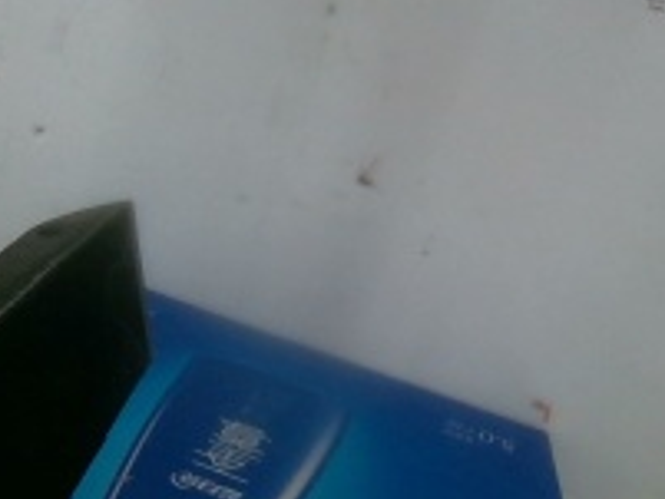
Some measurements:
Looking at this photo, what's the depth of the point at [511, 51]? Give it in cm. Round it. Use a full sentence. The camera depth at the point at [511, 51] is 30 centimetres.
How far back from the lens is the point at [100, 249]? Give it in cm. Round it. Use a full sentence. From the viewpoint of this photo, the point at [100, 249] is 9 centimetres away.
please estimate depth for the point at [352, 84]
Give it in cm. Round it. Use a full sentence. In camera coordinates, the point at [352, 84] has a depth of 31 centimetres.
